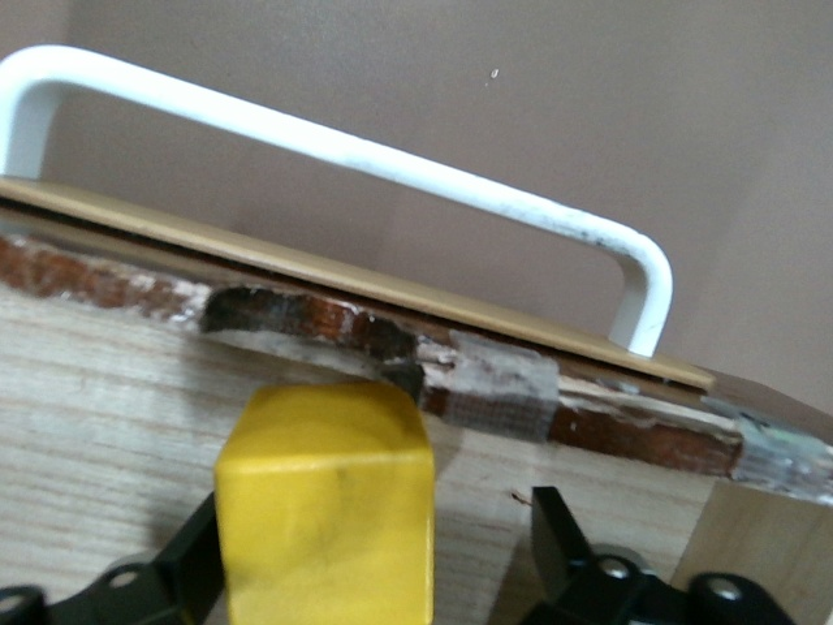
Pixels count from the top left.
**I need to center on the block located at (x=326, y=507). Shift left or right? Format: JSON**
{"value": "left"}

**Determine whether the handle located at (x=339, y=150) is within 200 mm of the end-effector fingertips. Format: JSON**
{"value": true}

